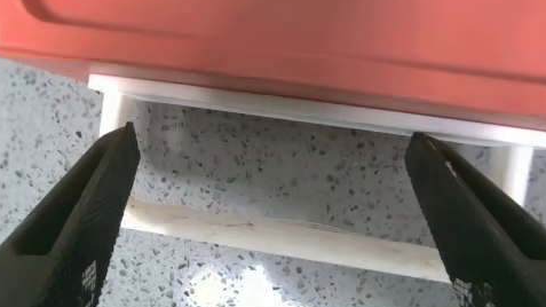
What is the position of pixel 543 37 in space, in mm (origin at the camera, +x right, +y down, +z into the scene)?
(67, -29, 98)

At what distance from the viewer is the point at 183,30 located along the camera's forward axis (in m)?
0.099

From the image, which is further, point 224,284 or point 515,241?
point 224,284

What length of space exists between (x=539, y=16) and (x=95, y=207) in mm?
120

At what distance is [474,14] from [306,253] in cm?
8.8

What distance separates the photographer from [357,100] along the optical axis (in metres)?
0.107

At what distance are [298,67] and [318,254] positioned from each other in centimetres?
6.9

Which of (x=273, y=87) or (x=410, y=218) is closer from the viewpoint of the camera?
(x=273, y=87)

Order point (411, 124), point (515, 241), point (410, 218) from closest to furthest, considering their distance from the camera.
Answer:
1. point (515, 241)
2. point (411, 124)
3. point (410, 218)

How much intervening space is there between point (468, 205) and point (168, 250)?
13.2 centimetres

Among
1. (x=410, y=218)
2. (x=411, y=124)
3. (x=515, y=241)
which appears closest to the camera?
(x=515, y=241)

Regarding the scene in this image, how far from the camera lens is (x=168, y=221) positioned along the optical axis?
13.3 cm

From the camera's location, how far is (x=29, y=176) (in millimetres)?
177

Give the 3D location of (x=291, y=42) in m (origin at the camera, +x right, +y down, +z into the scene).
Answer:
(0.005, -0.029, 0.098)

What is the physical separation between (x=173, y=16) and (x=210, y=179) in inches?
3.57

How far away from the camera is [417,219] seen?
0.570 ft

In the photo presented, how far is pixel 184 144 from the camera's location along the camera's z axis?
175 mm

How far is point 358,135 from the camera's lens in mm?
174

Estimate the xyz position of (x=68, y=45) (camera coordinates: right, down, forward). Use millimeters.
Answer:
(-55, -29, 95)

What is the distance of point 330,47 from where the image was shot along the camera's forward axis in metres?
0.098

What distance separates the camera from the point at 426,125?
120 mm

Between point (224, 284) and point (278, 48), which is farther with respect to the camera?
point (224, 284)

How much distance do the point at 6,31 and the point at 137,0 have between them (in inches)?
1.46
